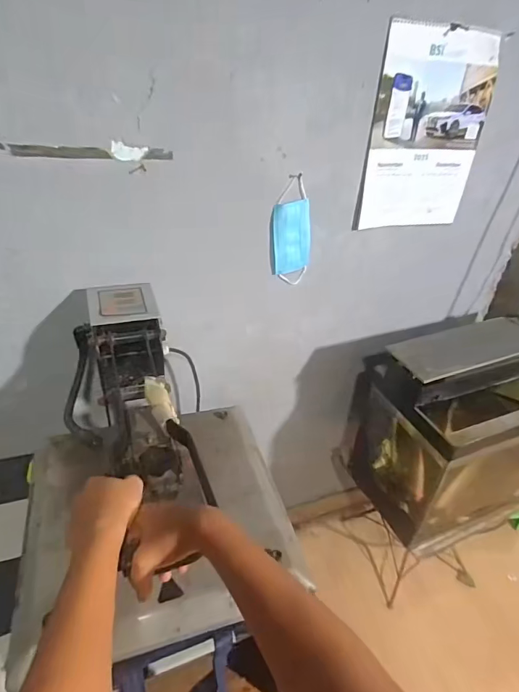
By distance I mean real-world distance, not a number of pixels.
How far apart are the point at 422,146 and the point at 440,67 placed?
159mm

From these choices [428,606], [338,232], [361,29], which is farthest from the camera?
[428,606]

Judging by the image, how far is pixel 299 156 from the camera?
90.5cm

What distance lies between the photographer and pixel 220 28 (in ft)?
2.442

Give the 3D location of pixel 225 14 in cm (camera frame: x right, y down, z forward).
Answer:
(-6.1, -58.3, 73.5)

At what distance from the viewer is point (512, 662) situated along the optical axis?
4.655ft

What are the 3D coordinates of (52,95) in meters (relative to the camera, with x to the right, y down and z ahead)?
(-0.355, -0.429, 0.715)

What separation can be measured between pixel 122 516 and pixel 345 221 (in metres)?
0.864

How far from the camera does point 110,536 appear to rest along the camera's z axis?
410 millimetres

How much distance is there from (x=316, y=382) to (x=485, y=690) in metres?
1.136

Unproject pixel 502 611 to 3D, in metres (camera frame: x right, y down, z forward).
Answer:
(0.929, 1.012, 1.594)

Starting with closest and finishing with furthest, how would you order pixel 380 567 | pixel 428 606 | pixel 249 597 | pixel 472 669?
pixel 249 597, pixel 472 669, pixel 428 606, pixel 380 567

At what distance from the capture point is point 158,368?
0.830 metres

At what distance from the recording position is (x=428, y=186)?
1.056m

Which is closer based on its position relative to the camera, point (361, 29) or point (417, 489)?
point (361, 29)

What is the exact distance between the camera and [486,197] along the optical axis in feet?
3.993

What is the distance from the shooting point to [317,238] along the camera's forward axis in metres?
1.036

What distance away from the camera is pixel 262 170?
0.898m

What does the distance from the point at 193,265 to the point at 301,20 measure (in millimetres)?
516

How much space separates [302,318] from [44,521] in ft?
2.499

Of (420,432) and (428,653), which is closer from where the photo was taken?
(420,432)

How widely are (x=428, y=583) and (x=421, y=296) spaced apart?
104.7 cm
